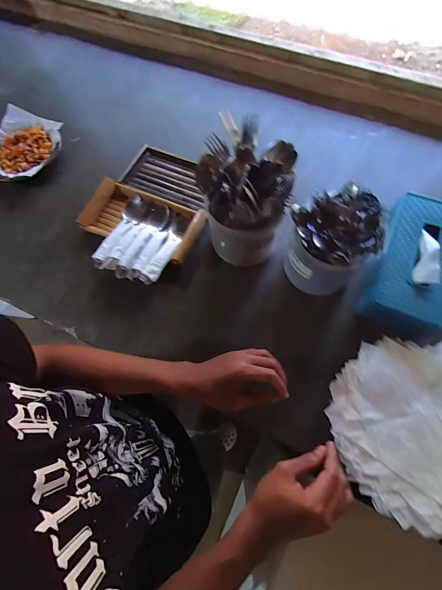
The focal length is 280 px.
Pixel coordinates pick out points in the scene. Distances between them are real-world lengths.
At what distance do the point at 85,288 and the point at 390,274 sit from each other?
57.7 cm

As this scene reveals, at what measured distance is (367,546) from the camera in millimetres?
687

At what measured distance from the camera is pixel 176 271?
597 millimetres

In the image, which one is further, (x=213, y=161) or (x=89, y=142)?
(x=89, y=142)

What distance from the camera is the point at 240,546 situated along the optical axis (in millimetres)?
334

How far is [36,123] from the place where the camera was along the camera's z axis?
68.7 cm

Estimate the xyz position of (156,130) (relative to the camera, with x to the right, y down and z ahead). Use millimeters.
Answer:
(-201, -514, 879)

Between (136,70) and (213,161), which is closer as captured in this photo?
(213,161)

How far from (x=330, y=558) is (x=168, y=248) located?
84.6 cm

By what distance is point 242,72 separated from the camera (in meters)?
0.745

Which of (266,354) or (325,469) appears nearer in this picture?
(325,469)

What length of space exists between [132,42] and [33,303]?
0.802 m

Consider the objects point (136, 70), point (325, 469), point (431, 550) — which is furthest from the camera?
point (136, 70)

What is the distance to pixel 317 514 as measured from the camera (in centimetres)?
31.4

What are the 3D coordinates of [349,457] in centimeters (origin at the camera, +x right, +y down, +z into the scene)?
(18.8, 23.8, 41.0)

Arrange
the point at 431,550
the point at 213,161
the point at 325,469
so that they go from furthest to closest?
the point at 431,550, the point at 213,161, the point at 325,469

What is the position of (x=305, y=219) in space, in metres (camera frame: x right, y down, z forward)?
(0.140, -0.124, 0.464)

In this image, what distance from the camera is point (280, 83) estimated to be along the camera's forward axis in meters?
0.714

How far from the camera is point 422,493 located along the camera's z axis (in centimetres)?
39.7

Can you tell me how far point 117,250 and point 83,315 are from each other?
0.146 metres

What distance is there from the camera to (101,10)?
82.4 centimetres

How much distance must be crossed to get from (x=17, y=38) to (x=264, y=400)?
111.2 cm

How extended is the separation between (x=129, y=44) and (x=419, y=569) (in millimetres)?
1518
